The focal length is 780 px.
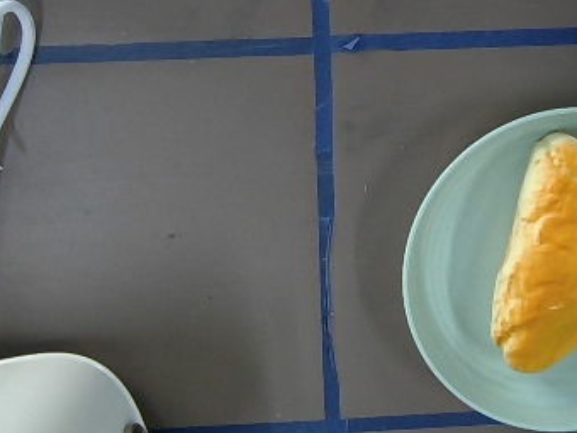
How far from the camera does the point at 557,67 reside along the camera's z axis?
1.458 feet

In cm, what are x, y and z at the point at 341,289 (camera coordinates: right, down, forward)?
(3.3, 4.5, 48.3)

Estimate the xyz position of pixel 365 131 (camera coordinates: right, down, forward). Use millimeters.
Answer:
(45, -50, 459)

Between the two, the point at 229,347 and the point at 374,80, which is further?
the point at 229,347

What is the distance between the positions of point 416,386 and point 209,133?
0.204 meters

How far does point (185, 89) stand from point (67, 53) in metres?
0.069

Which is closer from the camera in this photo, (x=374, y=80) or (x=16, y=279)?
(x=374, y=80)

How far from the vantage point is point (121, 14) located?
1.469 feet

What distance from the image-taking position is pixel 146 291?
488 millimetres

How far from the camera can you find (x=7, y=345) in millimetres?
499

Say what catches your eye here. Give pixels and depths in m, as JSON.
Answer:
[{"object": "triangular pastry", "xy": [571, 253], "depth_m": 0.421}]

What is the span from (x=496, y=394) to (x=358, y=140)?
0.178 meters

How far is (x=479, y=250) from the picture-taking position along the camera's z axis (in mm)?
465

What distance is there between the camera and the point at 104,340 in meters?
0.496

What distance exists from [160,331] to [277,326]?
0.072 meters

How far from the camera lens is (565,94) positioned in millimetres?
448

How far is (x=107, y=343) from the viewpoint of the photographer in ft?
1.630

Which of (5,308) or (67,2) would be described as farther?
(5,308)
